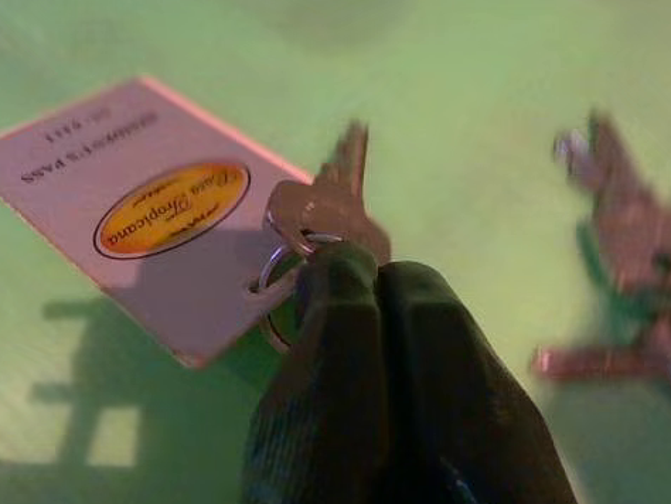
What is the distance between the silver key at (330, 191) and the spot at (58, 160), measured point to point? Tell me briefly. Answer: Looks like 2.7 inches.
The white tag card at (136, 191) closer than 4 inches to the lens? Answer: No.
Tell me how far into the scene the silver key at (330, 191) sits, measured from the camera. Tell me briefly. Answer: That's 5.5 inches.
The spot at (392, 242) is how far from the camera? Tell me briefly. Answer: I'd estimate 5.2 inches.
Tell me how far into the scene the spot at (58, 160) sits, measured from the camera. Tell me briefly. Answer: The camera is 5.5 inches from the spot at (58, 160).
